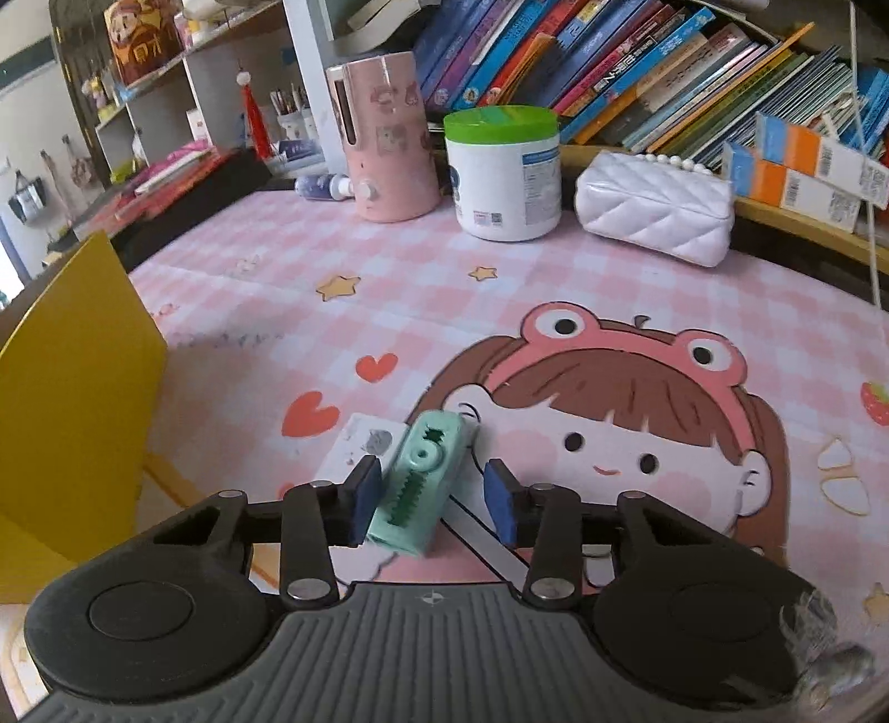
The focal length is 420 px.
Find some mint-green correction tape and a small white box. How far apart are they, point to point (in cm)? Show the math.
Mint-green correction tape: at (425, 479), depth ~ 16.2 cm
Small white box: at (356, 440), depth ~ 18.2 cm
Gap in the image plane ~ 3.4 cm
Depth gap = 18.2 - 16.2 = 2.0 cm
Straight-line distance = sqrt(gap in the image plane**2 + depth gap**2) = sqrt(3.4**2 + 2.0**2) = 3.9 cm
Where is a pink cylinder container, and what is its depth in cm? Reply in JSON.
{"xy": [389, 139], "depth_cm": 32.2}
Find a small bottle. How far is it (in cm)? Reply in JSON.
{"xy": [323, 187], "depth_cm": 44.6}
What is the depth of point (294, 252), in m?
0.370
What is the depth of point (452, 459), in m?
0.169
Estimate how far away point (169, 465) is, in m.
0.205
